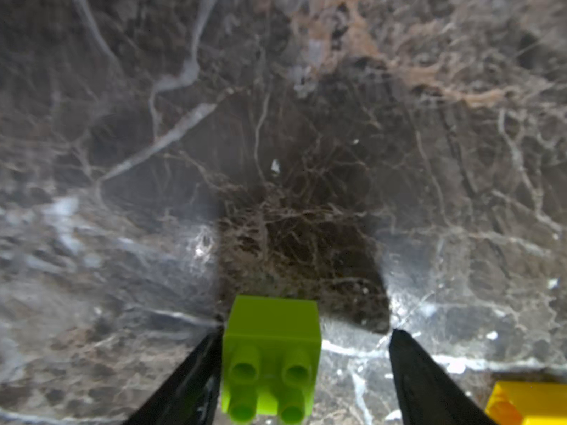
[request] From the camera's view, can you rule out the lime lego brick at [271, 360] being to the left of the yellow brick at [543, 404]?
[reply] no
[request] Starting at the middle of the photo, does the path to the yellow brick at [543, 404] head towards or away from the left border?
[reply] away from
